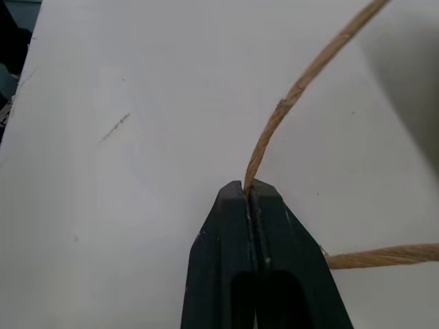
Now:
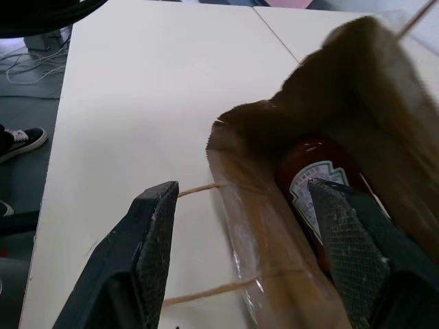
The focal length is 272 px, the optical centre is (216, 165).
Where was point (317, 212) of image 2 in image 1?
on the gripper
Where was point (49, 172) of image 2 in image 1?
out of view
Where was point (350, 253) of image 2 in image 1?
on the gripper
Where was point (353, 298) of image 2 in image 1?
on the gripper
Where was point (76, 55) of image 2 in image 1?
out of view
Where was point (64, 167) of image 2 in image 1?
out of view
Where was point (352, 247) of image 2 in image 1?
on the gripper
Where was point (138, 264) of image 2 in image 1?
on the gripper
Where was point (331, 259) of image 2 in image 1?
on the gripper
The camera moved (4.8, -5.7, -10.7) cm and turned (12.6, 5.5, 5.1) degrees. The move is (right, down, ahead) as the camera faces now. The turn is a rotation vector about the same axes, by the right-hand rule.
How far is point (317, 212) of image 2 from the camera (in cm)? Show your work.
In image 1: it moves with the camera, so can't triangulate
Estimated depth ≈ 9.7 cm
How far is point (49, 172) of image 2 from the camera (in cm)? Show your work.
In image 1: out of view, so can't triangulate
Estimated depth ≈ 25.3 cm
